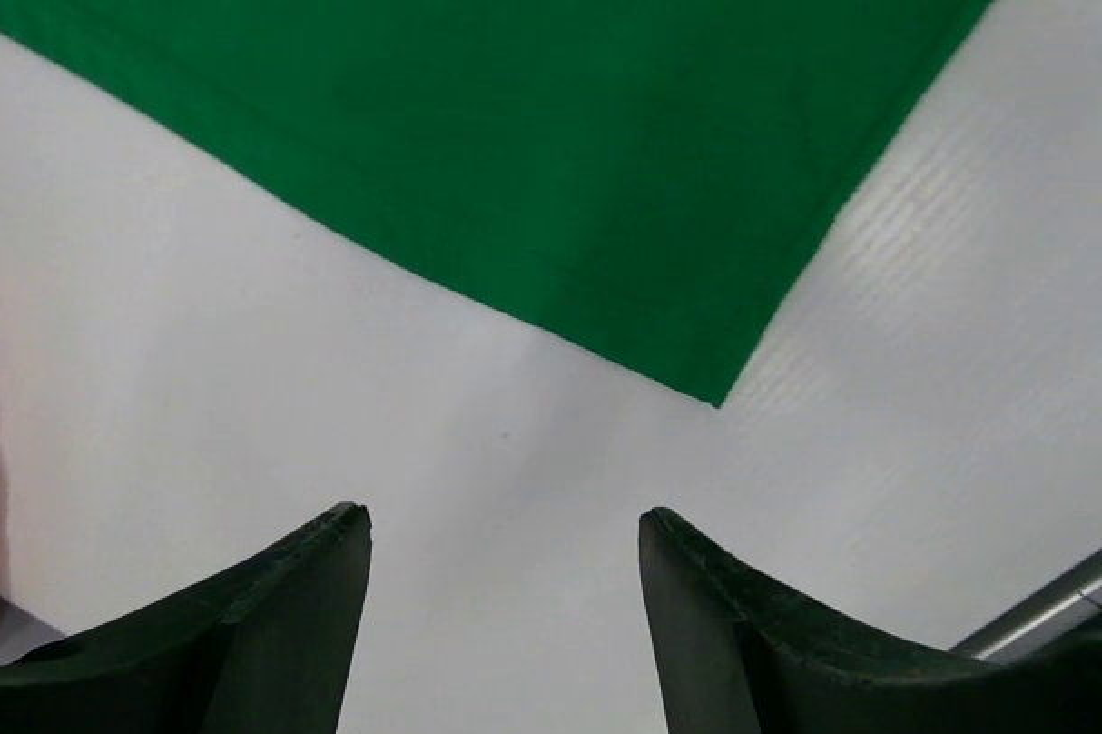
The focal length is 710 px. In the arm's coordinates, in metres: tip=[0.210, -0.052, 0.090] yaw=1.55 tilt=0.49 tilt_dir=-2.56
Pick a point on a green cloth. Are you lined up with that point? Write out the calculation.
Green cloth: at (619, 166)
Spot straight below the gripper: (583, 364)
Gap right in the picture: about 0.009 m
Gap up in the picture: about 0.057 m
Picture right, in the arm's axes = (cos(yaw), sin(yaw)) = (cos(1.55), sin(1.55)) = (0.021, 1.000)
Picture up, in the arm's axes = (-sin(yaw), cos(yaw)) = (-1.000, 0.021)
Move = gap right * picture right + gap up * picture up = 0.009 * (0.021, 1.000) + 0.057 * (-1.000, 0.021) = (-0.057, 0.010) m
Target = tip + move = (0.210, -0.052) + (-0.057, 0.010) = (0.153, -0.042) m
Length of the move = sqrt((-0.057)^2 + 0.010^2) = 0.058 m
Lined up (within 0.02 m)? 0.058 >= 0.02, so no
